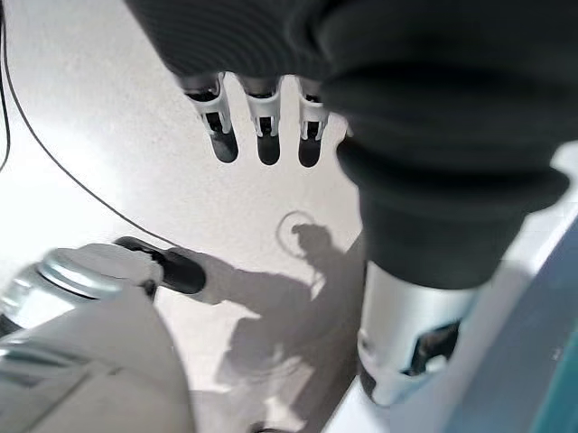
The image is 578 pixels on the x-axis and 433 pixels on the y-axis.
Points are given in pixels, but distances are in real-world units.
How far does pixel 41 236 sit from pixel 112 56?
0.389 metres

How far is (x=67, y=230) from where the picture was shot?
21.60 inches

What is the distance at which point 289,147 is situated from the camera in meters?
0.694

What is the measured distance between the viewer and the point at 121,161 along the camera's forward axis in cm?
58.6

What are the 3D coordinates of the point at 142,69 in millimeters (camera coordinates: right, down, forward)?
(-300, -357, 599)

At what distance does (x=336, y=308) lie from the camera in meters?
0.726

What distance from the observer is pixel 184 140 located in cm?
62.3

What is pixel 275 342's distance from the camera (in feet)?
2.224

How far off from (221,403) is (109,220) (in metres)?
0.467

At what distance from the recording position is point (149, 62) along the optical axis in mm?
603

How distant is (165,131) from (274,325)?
0.505 metres

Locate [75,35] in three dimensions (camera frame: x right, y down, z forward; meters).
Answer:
(-0.416, -0.405, 0.564)

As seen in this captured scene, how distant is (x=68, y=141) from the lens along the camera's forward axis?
1.832 ft

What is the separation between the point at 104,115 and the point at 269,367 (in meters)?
0.659

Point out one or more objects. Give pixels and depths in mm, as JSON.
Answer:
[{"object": "floor", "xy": [109, 162], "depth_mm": 580}]
